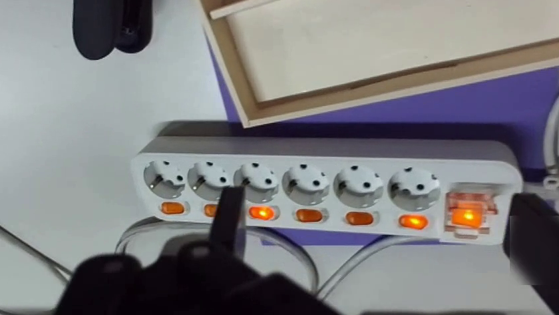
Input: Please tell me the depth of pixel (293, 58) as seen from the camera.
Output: I'd say 15.1 inches.
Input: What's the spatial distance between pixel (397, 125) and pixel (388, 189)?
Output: Around 2.1 inches.
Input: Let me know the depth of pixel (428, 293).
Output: The depth is 18.3 inches.
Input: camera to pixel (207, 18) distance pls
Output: I'd estimate 14.2 inches.
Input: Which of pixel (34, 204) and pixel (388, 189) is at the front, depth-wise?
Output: Pixel (388, 189) is in front.
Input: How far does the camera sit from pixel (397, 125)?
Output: Roughly 15.3 inches.
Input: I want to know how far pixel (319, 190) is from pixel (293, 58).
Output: About 4.4 inches apart.
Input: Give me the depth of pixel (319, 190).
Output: Around 16.1 inches.
